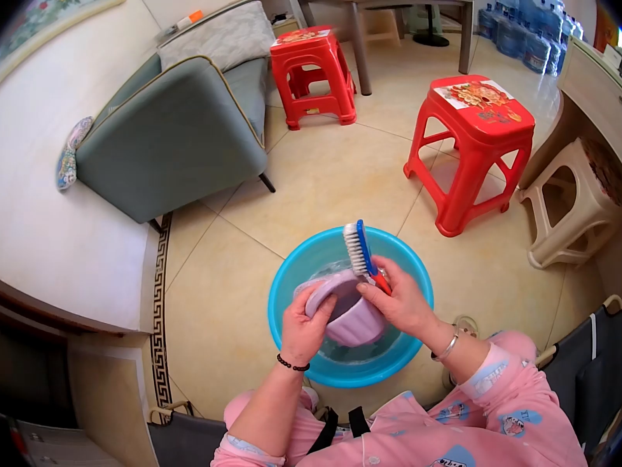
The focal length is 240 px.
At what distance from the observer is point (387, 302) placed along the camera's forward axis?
294 millimetres

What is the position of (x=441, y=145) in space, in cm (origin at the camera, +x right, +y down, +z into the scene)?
(63.0, -42.8, 98.0)

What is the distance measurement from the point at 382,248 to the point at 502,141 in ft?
1.477

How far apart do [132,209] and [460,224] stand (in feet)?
4.730

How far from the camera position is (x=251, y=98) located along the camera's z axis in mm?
842

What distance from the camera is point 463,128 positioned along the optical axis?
1.641ft

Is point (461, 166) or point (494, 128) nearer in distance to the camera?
point (494, 128)

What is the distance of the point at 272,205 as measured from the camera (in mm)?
1063

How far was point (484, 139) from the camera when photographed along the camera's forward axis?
0.460 meters

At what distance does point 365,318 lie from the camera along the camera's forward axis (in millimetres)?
320

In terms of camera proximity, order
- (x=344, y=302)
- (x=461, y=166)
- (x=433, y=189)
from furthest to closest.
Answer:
(x=433, y=189) > (x=461, y=166) > (x=344, y=302)

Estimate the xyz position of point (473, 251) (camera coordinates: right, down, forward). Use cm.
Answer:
(60.6, 6.5, 74.7)

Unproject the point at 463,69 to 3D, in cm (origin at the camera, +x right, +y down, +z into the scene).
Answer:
(106.9, -116.7, 113.6)

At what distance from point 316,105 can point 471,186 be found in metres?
0.853

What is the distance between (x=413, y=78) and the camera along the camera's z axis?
1360mm

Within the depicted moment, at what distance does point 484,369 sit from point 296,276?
0.429 meters

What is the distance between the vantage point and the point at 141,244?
41.67 inches

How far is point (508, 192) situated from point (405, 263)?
643 millimetres

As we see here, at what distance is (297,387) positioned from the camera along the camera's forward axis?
0.984 feet

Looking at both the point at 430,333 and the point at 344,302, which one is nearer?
the point at 430,333

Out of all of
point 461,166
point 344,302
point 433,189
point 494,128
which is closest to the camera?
point 344,302

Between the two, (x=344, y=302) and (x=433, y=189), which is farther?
(x=433, y=189)

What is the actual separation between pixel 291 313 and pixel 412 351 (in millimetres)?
280
